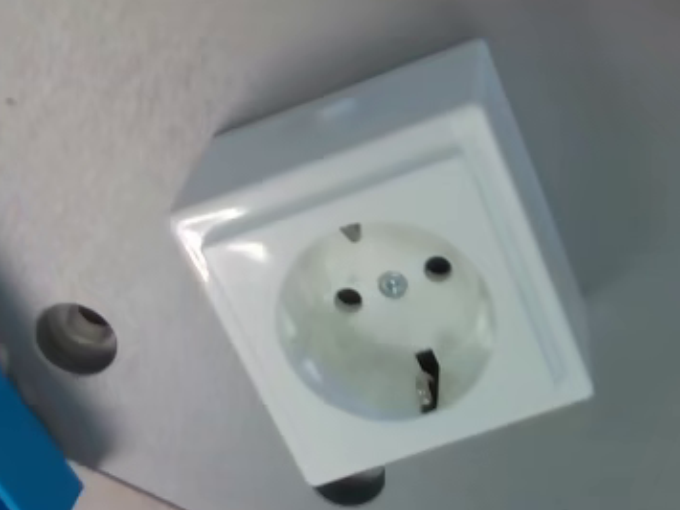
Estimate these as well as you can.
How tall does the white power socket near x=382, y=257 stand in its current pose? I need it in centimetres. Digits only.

5.0

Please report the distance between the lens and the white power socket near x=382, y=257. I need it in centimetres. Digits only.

22.4

